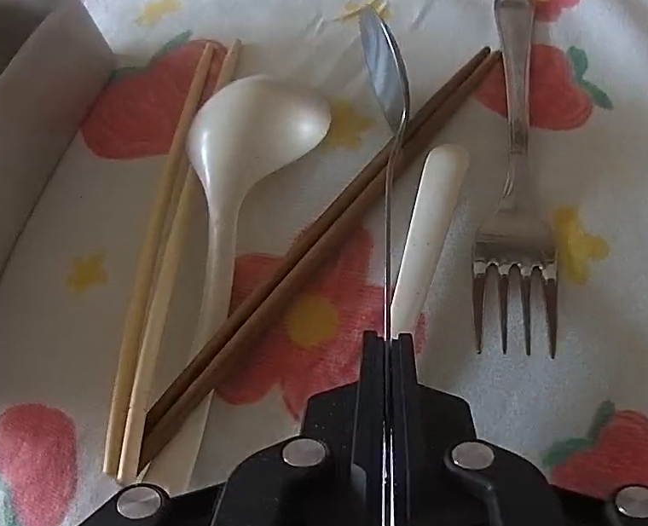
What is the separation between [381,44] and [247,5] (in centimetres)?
9.2

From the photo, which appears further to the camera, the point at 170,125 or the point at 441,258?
the point at 170,125

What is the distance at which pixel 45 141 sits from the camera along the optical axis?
0.21 m

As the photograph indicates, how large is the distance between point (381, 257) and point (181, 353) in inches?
2.83

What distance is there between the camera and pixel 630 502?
64mm

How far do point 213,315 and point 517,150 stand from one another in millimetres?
117

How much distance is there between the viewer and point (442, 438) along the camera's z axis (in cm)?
8.9

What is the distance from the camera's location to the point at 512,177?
166 millimetres

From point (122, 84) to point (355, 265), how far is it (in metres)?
0.16

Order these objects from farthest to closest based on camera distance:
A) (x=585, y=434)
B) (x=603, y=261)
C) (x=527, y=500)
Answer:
(x=603, y=261) → (x=585, y=434) → (x=527, y=500)

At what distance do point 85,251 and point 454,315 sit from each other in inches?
5.57

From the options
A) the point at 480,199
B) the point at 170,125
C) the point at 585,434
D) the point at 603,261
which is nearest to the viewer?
the point at 585,434

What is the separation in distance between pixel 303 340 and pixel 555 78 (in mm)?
137

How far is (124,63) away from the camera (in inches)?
9.77

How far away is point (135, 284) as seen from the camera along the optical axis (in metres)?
0.18

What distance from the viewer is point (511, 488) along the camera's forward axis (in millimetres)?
72

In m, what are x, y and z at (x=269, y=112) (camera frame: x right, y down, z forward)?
(-0.020, -0.053, 0.182)

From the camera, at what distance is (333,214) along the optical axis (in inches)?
6.84

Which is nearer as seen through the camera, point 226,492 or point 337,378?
point 226,492

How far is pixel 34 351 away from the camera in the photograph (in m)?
0.18

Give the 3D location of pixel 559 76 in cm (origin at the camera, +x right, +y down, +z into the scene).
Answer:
(9.2, -7.3, 18.3)

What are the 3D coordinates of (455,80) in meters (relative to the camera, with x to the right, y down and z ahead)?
(0.050, -0.070, 0.190)

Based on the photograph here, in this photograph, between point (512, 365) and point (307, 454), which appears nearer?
point (307, 454)
